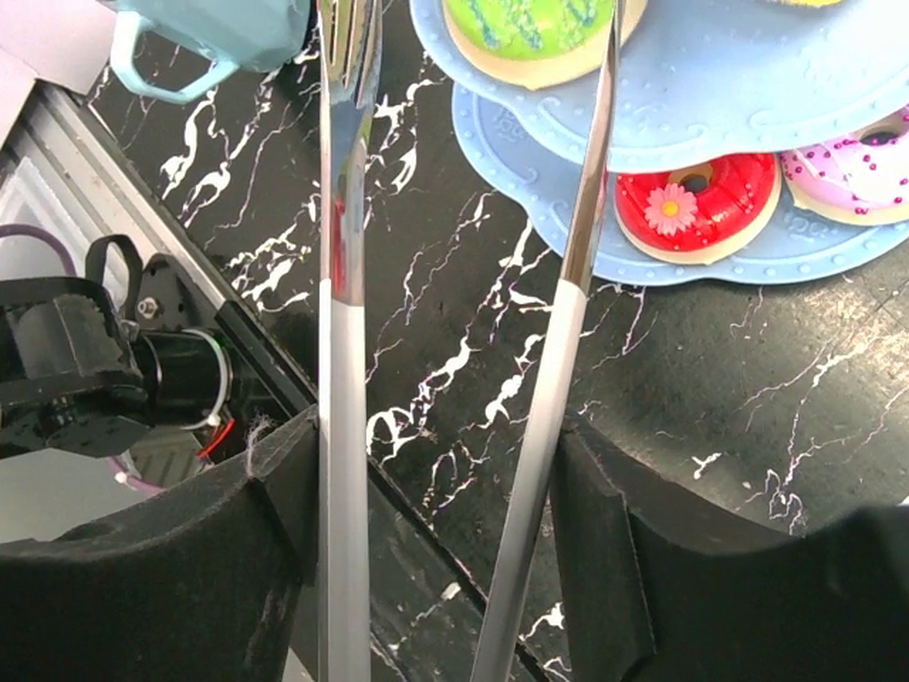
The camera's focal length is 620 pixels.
Which vertical direction in the frame gets the pink donut @ (882, 174) over to the green donut @ (521, 29)?
Up.
Does the gripper move away from the green donut @ (521, 29) when it travels right? Write 1 for yes and 0 for no.
0
Moving the red donut @ (693, 212) toward the green donut @ (521, 29): up or down, as seen in the picture?
Up.
Horizontally in the image, is the green donut @ (521, 29) on the left or the right of the red donut @ (693, 212)?
Left.
If the red donut @ (693, 212) were picked up and set down at the pink donut @ (882, 174), which way would it have moved across the image: left or right?
Right.
